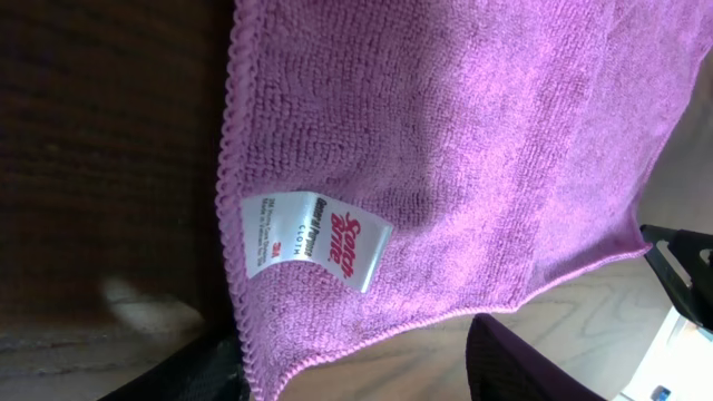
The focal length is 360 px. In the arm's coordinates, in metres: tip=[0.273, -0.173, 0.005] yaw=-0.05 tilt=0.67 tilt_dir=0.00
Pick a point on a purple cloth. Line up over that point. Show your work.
Purple cloth: pixel (474, 116)
Going straight down, the gripper lands at: (332, 307)
Error right in the image ≈ 0.054 m
Error up in the image ≈ 0.048 m
Image right, in the arm's axes = (cos(yaw), sin(yaw)) = (cos(-0.05), sin(-0.05)) = (0.999, -0.050)
Image up, in the arm's axes = (-sin(yaw), cos(yaw)) = (0.050, 0.999)
Move = error right × image right + error up × image up = 0.054 × (0.999, -0.050) + 0.048 × (0.050, 0.999) = (0.056, 0.045) m
Goal = tip + move = (0.273, -0.173) + (0.056, 0.045) = (0.329, -0.128) m
Distance to move = √(0.056² + 0.045²) = 0.072 m
Lined up before the move (within 0.02 m)? 0.072 ≥ 0.02, so no
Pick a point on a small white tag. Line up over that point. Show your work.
Small white tag: pixel (303, 226)
Going straight down, the gripper lands at: (332, 307)
Error right in the image ≈ -0.009 m
Error up in the image ≈ 0.030 m
Image right, in the arm's axes = (cos(yaw), sin(yaw)) = (cos(-0.05), sin(-0.05)) = (0.999, -0.050)
Image up, in the arm's axes = (-sin(yaw), cos(yaw)) = (0.050, 0.999)
Move = error right × image right + error up × image up = -0.009 × (0.999, -0.050) + 0.030 × (0.050, 0.999) = (-0.007, 0.030) m
Goal = tip + move = (0.273, -0.173) + (-0.007, 0.030) = (0.266, -0.143) m
Distance to move = √((-0.007)² + 0.030²) = 0.031 m
Lined up before the move (within 0.02 m)? 0.031 ≥ 0.02, so no
